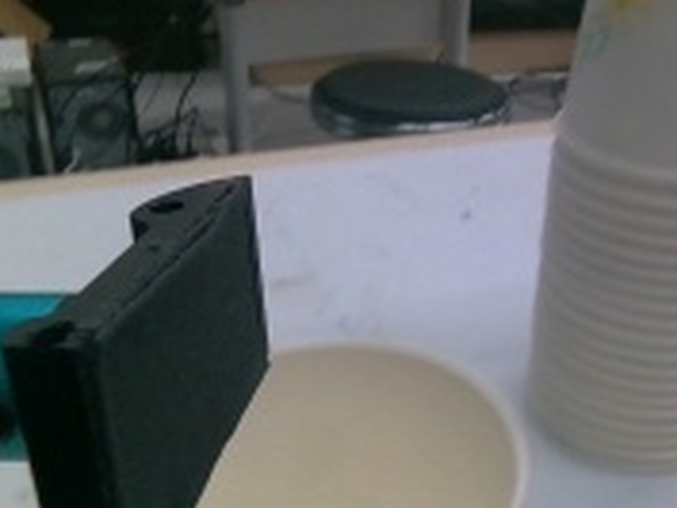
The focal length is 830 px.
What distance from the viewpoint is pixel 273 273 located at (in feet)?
1.241

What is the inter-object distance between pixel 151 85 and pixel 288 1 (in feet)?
3.231

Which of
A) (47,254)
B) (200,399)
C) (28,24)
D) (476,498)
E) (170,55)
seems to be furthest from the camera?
(170,55)

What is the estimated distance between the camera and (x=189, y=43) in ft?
9.213

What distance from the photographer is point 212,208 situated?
3.91 inches

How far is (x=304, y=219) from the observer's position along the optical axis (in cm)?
42.6

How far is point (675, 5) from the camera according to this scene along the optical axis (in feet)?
0.641

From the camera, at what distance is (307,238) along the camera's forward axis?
15.99 inches

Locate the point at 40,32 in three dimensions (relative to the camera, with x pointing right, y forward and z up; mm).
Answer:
(-821, 2511, 629)

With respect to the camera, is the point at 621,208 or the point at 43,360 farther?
the point at 621,208

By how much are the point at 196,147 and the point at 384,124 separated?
101.8 cm

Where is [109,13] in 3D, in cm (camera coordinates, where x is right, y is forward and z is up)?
(-69.4, 272.4, 75.1)

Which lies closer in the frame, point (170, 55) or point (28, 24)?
point (28, 24)

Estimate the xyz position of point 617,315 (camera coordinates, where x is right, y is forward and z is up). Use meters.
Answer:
(0.081, 0.234, -0.018)

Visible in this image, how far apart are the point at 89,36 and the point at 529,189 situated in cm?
254.1

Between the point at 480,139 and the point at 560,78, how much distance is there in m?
2.467

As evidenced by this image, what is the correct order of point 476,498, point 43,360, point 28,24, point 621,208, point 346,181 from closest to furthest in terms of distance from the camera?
point 43,360 < point 476,498 < point 621,208 < point 346,181 < point 28,24

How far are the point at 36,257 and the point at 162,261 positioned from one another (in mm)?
328

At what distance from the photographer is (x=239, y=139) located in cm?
197.2

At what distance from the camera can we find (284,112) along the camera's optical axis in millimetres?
2482

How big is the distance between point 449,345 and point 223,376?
0.234m

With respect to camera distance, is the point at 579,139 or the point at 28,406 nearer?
the point at 28,406

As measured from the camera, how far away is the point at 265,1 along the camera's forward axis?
1879 millimetres
